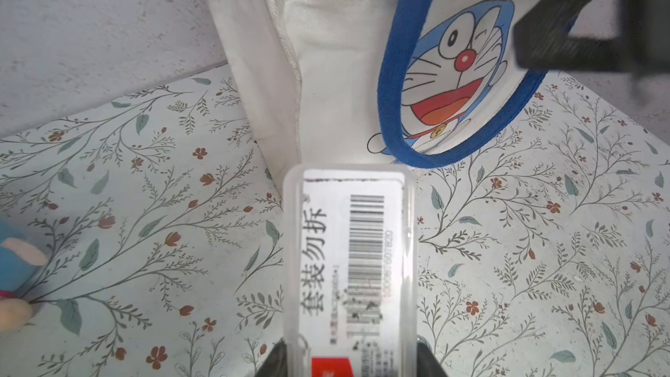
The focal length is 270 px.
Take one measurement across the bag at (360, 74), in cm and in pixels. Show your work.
Actual size ~ 28.6 cm
Opposite edges: (233, 74), (544, 74)
Size in the image = 544 - 233 = 311 px
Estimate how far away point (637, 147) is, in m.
0.404
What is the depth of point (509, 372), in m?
0.251
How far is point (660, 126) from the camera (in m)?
0.452
